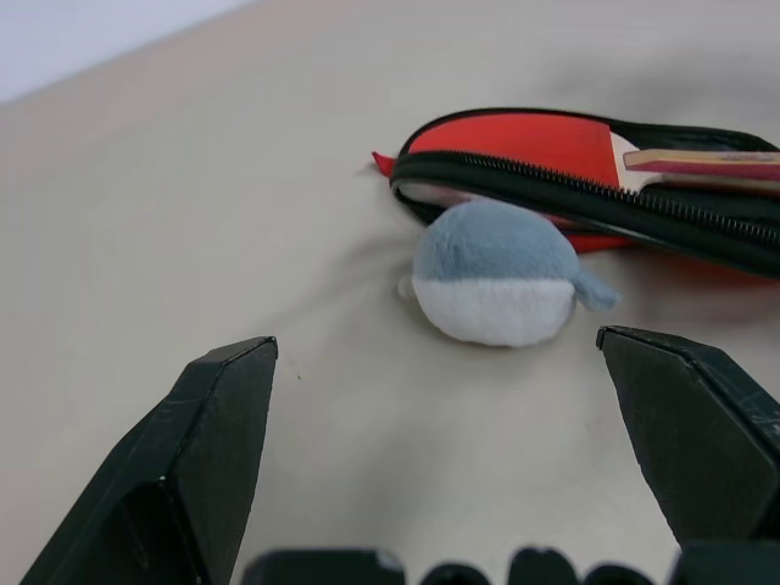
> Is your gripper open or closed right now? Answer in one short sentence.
My gripper is open.
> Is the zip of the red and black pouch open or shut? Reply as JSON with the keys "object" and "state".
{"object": "pouch zip", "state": "open"}
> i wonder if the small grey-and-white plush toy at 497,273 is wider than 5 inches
no
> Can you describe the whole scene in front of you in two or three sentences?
A small round plush toy, blue-grey on top and white below, sits on a pale surface beyond my two dark gripper jaws. Behind it lies an unzipped red and black pouch, with a long, thin wooden-looking item with a reddish side resting at its opening.
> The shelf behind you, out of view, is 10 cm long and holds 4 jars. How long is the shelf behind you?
10 cm long
